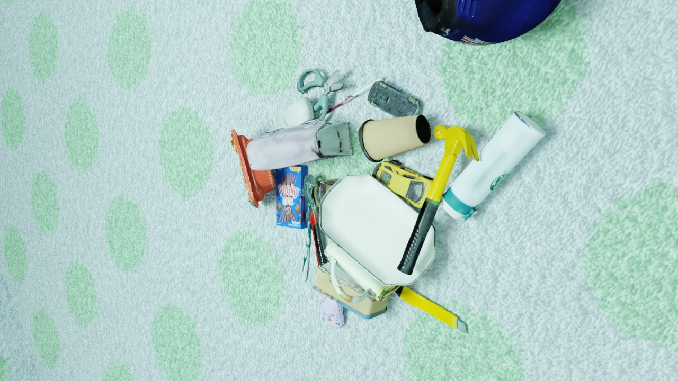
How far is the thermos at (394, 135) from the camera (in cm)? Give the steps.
Opposite edges: (360, 145), (427, 121)
Physical span across the view ~ 14.7 cm
Apparent span = sqrt((427 - 360)**2 + (145 - 121)**2) = 71 px
Focal length ~ 490 px
Depth = focal length * physical span / apparent span = 490 * 14.7 / 71 = 101.5 cm
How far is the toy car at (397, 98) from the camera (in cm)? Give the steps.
Opposite edges: (370, 88), (418, 114)
Physical span across the view ~ 11.5 cm
Apparent span = sqrt((418 - 370)**2 + (114 - 88)**2) = 55 px
Depth = focal length * physical span / apparent span = 490 * 11.5 / 55 = 102.5 cm
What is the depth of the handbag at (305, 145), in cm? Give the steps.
Opposite edges: (246, 153), (348, 133)
Physical span across the view ~ 23.8 cm
Apparent span = sqrt((348 - 246)**2 + (153 - 133)**2) = 104 px
Depth = focal length * physical span / apparent span = 490 * 23.8 / 104 = 112.1 cm
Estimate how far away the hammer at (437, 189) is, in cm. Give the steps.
Opposite edges: (449, 127), (410, 274)
Physical span across the view ~ 29.3 cm
Apparent span = sqrt((449 - 410)**2 + (274 - 127)**2) = 152 px
Depth = focal length * physical span / apparent span = 490 * 29.3 / 152 = 94.5 cm
